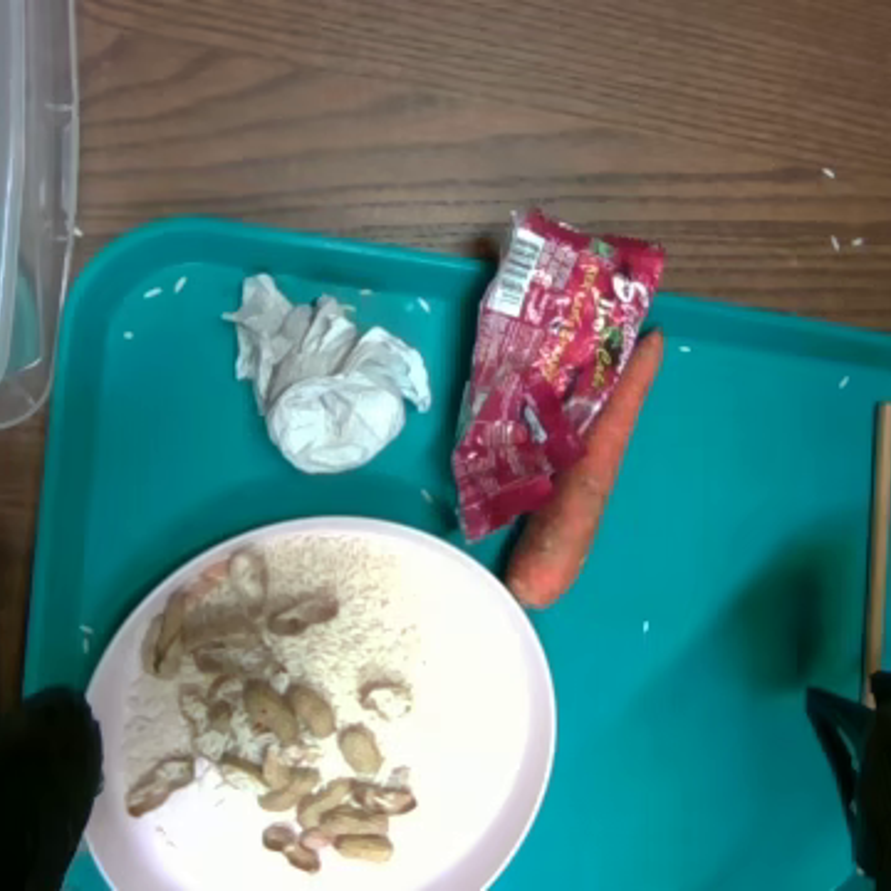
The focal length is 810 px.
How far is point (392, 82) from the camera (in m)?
0.327
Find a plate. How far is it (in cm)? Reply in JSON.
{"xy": [476, 738], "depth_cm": 34.3}
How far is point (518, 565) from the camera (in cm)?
32.7
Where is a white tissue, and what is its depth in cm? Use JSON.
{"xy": [335, 379], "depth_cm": 29.8}
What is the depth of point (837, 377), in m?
0.390
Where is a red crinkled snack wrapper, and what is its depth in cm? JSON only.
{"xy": [570, 293], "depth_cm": 31.8}
